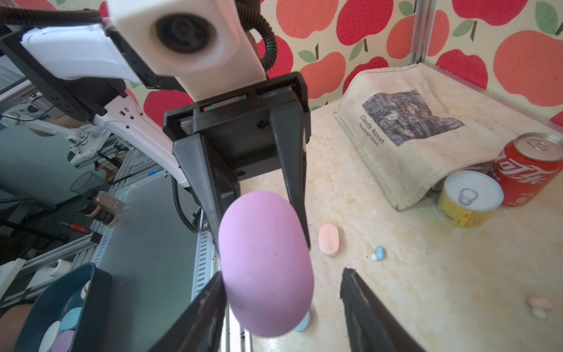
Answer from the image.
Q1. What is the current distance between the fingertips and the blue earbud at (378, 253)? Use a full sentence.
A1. The distance from the fingertips to the blue earbud at (378, 253) is 32.9 cm.

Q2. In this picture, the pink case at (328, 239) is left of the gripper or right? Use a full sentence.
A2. Relative to the gripper, the pink case at (328, 239) is on the right.

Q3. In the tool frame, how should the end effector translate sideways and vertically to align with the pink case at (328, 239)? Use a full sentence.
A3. To center the pink case at (328, 239) on the tool axis, the gripper moves 8.9 cm right and 20.4 cm down.

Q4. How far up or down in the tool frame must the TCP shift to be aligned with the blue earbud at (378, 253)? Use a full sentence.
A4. In the end effector's frame, the vertical correction needed to align with the blue earbud at (378, 253) is 20.0 cm down.

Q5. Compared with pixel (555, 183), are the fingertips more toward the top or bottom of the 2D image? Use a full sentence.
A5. The fingertips are closer to the bottom edge than pixel (555, 183).

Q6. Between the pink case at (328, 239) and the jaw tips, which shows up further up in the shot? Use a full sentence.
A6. In the shot, the pink case at (328, 239) appears further up.

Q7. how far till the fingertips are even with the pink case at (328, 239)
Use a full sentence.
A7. The forward offset of the pink case at (328, 239) from the gripper's fingertips along the tool axis is 23.1 cm.

